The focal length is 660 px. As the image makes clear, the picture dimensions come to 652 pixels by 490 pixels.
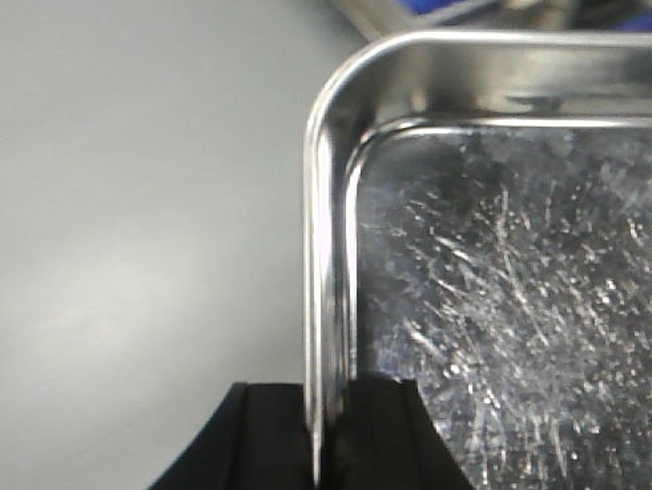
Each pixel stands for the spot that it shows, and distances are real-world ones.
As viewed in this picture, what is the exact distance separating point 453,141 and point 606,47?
0.115 ft

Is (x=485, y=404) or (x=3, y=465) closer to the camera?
(x=485, y=404)

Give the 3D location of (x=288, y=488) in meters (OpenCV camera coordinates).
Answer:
(-0.005, 0.032, 0.087)

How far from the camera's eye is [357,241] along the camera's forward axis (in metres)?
0.129

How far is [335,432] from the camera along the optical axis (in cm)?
9.8

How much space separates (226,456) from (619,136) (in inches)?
3.95

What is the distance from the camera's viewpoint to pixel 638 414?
12.4cm

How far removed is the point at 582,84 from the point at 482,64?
19mm

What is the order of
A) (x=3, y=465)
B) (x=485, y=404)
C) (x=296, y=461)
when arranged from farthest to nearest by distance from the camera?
(x=3, y=465) > (x=485, y=404) > (x=296, y=461)

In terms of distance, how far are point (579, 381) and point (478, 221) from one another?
0.035 m

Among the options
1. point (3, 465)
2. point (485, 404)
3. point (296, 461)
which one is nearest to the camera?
point (296, 461)

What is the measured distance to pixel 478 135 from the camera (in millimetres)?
133

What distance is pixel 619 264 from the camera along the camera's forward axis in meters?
0.129

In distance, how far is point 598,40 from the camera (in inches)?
5.22

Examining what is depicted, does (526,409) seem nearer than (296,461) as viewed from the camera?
No

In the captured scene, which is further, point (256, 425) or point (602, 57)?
point (602, 57)

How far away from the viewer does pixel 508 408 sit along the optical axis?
12.3cm

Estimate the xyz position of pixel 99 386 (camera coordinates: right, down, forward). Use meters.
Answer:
(-0.353, 0.220, 1.027)

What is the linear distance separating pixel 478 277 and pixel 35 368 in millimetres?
1031

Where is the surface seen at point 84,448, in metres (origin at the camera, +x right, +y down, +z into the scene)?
(-0.363, 0.305, 0.997)

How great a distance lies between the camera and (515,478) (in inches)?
4.82

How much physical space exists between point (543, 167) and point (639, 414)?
5.0cm

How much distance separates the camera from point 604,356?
125 mm
